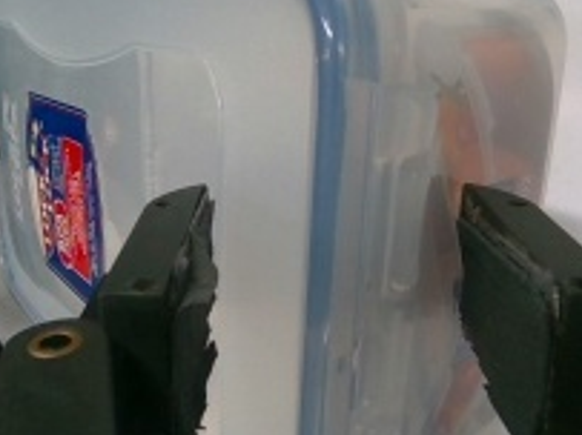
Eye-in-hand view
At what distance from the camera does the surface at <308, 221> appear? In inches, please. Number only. 3.4
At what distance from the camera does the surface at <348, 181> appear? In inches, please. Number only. 3.3
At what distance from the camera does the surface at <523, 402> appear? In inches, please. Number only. 3.1
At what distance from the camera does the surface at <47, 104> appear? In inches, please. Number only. 8.0
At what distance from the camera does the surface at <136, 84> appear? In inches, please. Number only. 6.1
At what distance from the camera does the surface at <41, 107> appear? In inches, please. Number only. 8.2
